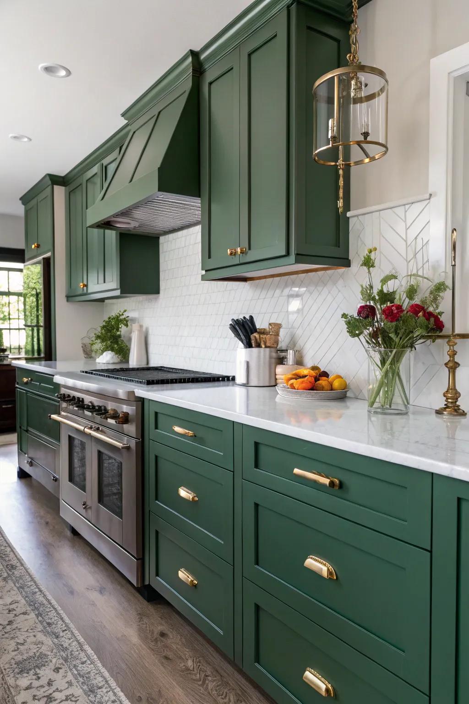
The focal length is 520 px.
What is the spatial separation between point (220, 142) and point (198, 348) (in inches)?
52.4

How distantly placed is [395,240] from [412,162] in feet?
0.96

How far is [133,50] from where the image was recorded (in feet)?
8.61

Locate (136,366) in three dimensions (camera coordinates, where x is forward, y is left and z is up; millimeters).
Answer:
(3861, 731, -111)

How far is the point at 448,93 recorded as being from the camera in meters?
1.79

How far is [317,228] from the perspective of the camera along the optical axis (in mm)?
2143

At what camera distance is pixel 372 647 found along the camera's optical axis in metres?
1.25

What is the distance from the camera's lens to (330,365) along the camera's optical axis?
2328 millimetres

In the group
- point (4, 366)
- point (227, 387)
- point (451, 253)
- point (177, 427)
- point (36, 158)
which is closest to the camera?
point (451, 253)

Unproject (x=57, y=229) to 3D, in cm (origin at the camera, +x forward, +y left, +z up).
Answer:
(477, 163, 113)

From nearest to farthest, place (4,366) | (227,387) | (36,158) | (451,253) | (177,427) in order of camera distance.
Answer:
(451,253), (177,427), (227,387), (36,158), (4,366)

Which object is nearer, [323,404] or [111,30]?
[323,404]

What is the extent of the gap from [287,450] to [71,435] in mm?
2022

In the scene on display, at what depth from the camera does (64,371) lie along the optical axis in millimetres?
3543

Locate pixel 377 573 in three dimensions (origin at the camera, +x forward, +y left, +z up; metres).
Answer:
(1.24, -0.34, -0.53)

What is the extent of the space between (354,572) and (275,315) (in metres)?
1.56

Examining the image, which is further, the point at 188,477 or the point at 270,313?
the point at 270,313

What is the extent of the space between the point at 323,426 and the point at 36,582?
1.85 meters

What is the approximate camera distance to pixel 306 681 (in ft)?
4.78

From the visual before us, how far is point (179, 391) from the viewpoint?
2346 millimetres

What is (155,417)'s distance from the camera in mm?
2299

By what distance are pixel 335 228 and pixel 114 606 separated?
192cm

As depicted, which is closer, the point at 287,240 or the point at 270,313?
the point at 287,240
